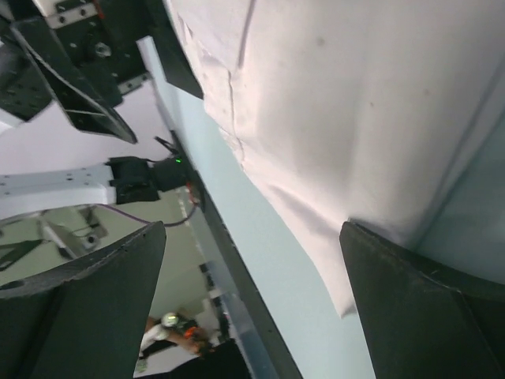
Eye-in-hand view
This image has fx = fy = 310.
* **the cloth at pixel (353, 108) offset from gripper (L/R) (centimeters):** right 3.8
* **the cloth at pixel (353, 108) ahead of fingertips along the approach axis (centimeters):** 1.6
